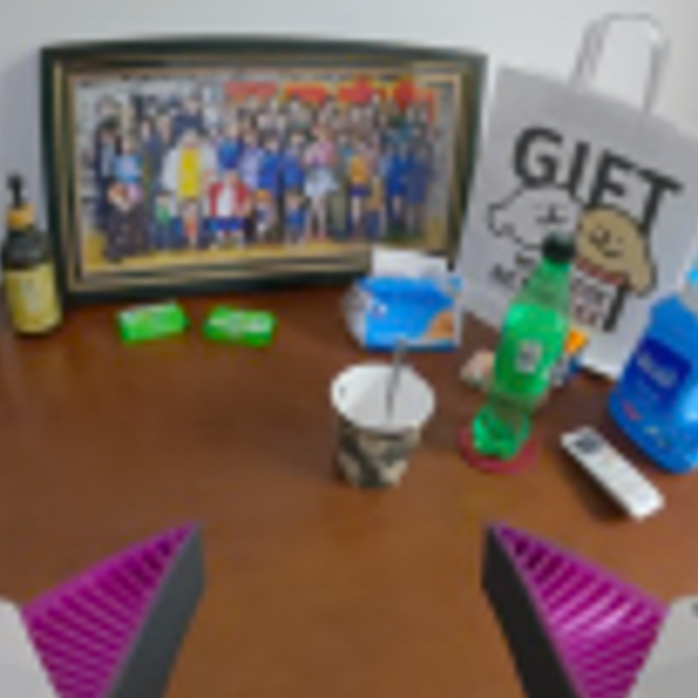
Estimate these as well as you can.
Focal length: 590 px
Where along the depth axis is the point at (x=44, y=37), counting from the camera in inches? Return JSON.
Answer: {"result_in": 24.2}
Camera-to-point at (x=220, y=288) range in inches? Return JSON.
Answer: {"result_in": 32.1}
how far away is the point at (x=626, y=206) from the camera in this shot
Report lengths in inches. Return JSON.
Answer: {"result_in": 25.3}
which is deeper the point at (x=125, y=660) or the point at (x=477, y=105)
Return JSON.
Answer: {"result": "point at (x=477, y=105)"}
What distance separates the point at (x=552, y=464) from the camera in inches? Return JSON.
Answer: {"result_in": 24.2}
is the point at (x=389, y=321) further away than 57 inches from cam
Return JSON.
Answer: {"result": false}
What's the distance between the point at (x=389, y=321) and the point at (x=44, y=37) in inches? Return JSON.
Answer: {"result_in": 23.3}
